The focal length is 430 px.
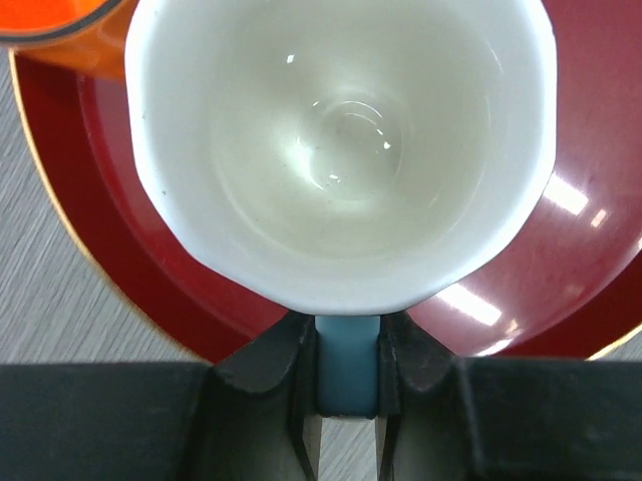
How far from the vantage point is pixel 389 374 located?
0.294ft

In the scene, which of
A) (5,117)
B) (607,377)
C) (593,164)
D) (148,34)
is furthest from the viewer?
(5,117)

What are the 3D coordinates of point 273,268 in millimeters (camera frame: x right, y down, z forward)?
(-10, 6, 90)

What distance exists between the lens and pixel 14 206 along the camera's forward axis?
217mm

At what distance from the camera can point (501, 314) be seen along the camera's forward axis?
19.4cm

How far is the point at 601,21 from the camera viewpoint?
6.83 inches

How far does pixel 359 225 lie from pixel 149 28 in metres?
0.060

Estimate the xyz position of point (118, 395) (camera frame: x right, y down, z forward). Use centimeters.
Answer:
(-1.5, 1.2, 3.4)

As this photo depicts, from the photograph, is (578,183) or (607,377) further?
(578,183)

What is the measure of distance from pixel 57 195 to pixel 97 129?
0.123ft

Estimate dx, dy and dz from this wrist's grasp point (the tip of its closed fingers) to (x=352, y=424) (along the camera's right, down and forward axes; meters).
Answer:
(0.007, 0.073, 0.065)

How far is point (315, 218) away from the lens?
0.108m

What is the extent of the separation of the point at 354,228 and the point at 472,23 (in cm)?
5.1

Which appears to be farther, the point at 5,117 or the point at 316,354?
the point at 5,117

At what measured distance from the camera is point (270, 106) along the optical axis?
4.28 inches

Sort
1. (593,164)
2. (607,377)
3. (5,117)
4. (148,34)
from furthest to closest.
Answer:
(5,117) → (593,164) → (148,34) → (607,377)

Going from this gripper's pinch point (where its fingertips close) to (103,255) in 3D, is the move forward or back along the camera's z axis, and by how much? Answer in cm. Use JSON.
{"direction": "forward", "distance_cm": 4.2}

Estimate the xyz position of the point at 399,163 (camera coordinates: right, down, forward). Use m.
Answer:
(0.022, -0.021, 0.116)

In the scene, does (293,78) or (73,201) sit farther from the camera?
(73,201)

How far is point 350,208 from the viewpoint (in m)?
0.115

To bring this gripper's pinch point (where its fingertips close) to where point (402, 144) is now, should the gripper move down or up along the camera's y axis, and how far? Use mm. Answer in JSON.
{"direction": "up", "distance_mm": 45}

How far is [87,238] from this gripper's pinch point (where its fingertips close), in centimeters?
11.5

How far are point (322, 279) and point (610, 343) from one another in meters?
0.146

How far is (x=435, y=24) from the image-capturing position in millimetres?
91

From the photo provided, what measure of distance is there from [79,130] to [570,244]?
226mm

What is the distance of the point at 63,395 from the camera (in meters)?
0.034
